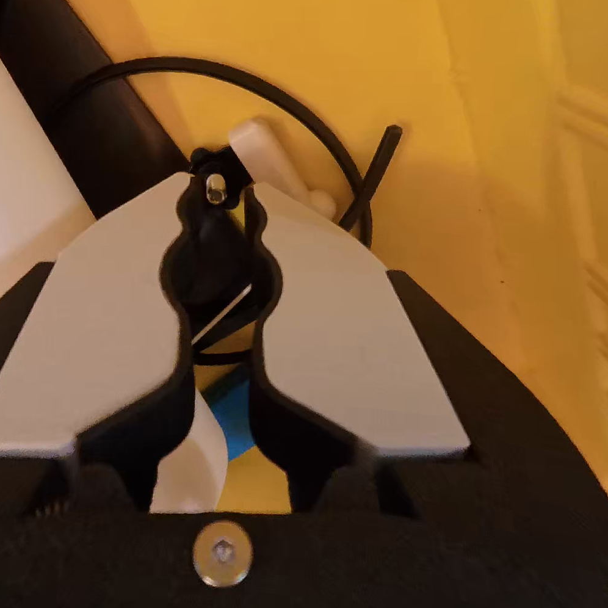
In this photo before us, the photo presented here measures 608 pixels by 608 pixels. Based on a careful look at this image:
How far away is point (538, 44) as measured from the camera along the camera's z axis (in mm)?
104

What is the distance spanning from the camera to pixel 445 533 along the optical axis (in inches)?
2.50

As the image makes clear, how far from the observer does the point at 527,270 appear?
0.173 metres

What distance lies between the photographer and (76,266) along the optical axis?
3.52 inches

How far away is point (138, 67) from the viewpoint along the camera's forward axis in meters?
0.132

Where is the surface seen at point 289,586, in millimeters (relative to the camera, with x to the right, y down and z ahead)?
(-2, 26, 54)

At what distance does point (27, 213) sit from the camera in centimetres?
11.0

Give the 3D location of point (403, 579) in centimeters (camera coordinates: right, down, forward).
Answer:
(0.9, 2.6, 5.6)

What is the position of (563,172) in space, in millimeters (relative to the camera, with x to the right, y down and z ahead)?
(59, -33, 121)

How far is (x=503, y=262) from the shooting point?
189 millimetres

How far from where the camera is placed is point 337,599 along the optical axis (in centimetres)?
5.3

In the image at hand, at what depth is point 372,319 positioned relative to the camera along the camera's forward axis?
8.7 centimetres
